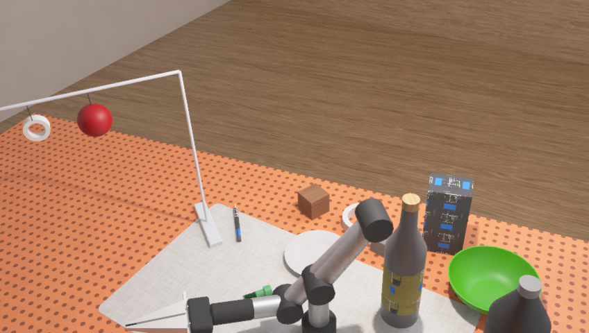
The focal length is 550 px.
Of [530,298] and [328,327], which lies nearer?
[530,298]

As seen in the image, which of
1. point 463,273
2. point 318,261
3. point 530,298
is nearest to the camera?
point 530,298

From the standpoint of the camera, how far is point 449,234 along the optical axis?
1210mm

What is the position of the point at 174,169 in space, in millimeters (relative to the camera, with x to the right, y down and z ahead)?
(-336, 9, 1554)

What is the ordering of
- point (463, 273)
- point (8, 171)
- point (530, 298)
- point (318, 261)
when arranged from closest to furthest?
point (530, 298) < point (318, 261) < point (463, 273) < point (8, 171)

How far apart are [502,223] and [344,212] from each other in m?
0.377

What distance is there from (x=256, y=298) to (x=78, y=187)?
0.718 meters

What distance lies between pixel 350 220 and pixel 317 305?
1.241 feet

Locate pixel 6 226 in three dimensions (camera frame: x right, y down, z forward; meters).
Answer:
(-0.723, 0.151, 1.391)

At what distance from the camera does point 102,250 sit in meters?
1.308

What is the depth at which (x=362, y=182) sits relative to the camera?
2.935 m

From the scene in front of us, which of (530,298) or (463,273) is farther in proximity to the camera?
(463,273)

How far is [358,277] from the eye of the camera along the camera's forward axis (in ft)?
3.948

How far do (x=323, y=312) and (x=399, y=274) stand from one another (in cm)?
16.0

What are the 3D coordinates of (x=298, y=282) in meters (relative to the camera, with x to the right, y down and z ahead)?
(0.007, 0.215, 1.030)

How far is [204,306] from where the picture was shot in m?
1.019

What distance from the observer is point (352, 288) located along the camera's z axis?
46.37 inches

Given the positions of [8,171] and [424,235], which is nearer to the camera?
[424,235]

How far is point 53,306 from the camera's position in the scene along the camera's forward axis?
3.859 ft

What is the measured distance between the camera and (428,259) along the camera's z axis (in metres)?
1.236

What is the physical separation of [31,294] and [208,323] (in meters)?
0.466

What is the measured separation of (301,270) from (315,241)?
102 mm

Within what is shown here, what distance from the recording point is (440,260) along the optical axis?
4.046 feet
